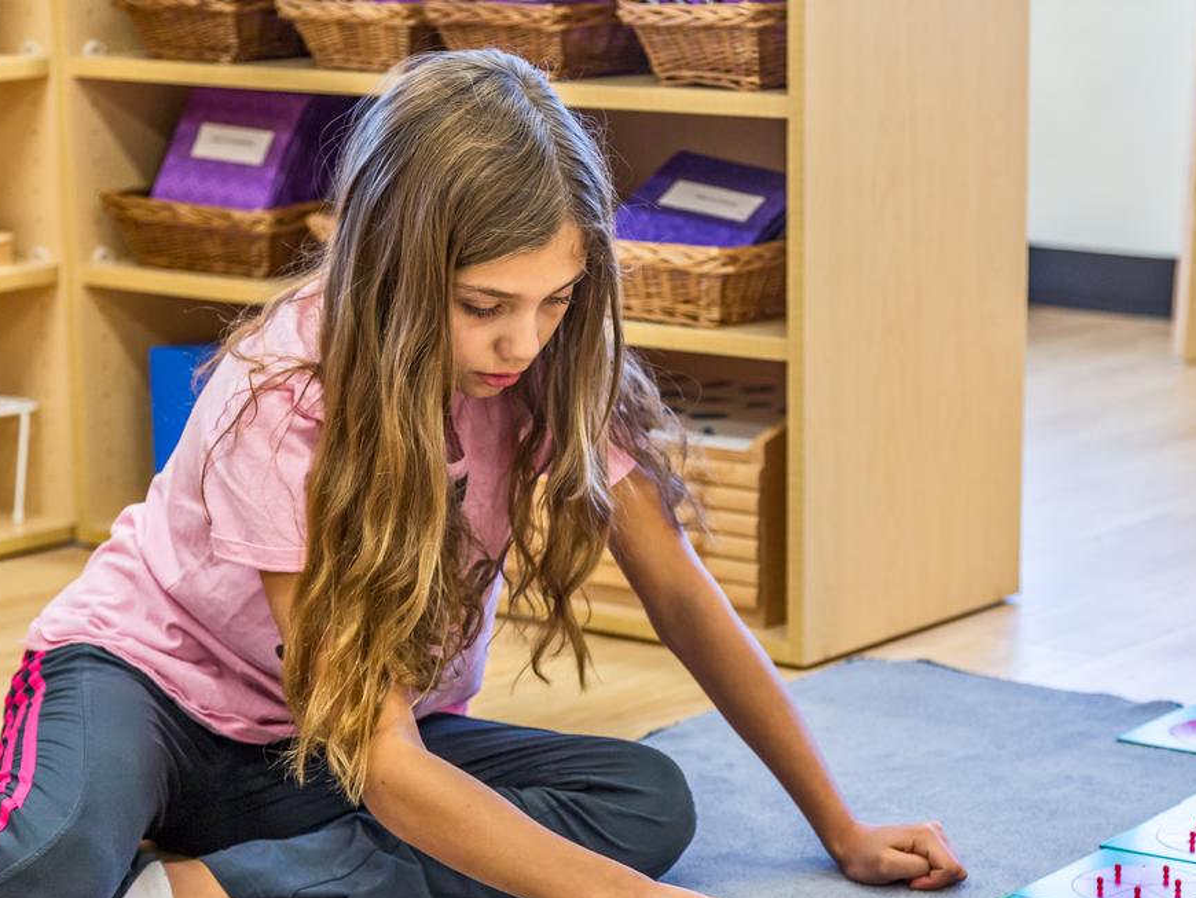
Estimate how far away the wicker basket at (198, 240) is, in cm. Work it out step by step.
Opposite edges: (114, 229), (315, 243)
True span: about 24.0 cm
Span in pixels = sqrt((315 - 114)^2 + (243 - 229)^2) = 201 px
Focal length: about 2330 px
Depth = focal length * true span / span in pixels = 2330 * 24.0 / 201 = 278.2 cm
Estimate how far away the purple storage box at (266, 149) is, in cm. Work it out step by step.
Opposite edges: (151, 196), (356, 101)
True span: about 27.1 cm
Span in pixels = sqrt((356 - 151)^2 + (196 - 101)^2) = 226 px
Depth = focal length * true span / span in pixels = 2330 * 27.1 / 226 = 279.4 cm
